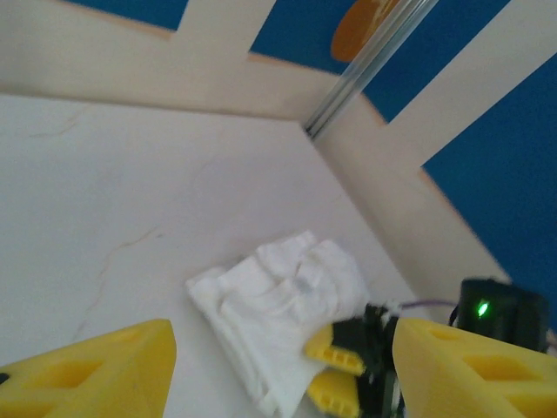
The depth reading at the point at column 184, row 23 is 17.8 inches.
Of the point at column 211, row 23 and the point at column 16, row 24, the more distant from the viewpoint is the point at column 211, row 23.
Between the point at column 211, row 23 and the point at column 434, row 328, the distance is 19.6 inches.
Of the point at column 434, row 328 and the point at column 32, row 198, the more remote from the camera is the point at column 32, row 198.
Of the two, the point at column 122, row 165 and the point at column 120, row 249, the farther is the point at column 122, row 165.
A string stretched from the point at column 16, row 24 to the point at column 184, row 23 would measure 7.3 inches.
